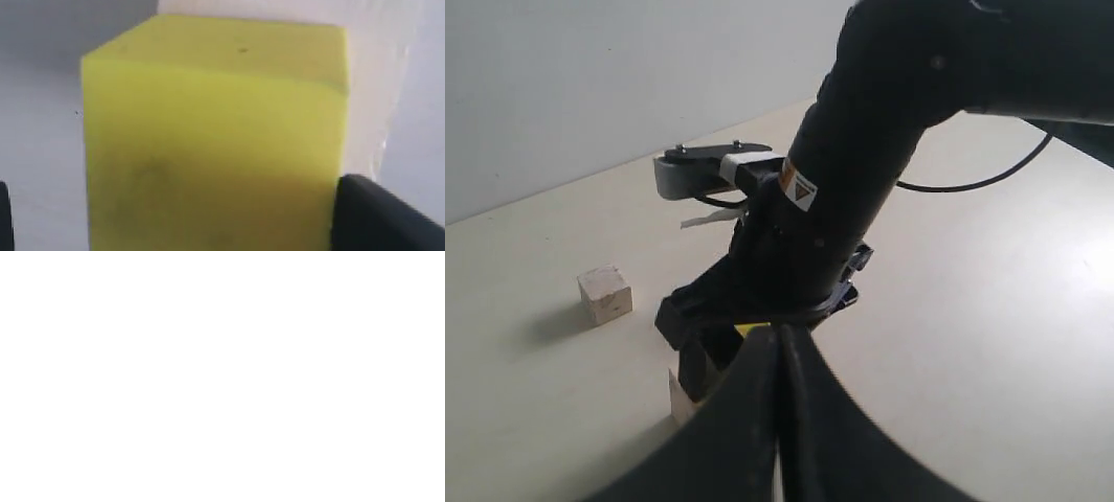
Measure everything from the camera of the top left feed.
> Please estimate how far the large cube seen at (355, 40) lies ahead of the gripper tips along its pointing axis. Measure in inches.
About 2.0 in.
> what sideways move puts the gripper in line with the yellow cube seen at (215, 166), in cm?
Looks like 1.0 cm right.
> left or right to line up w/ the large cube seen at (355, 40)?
Should be right.
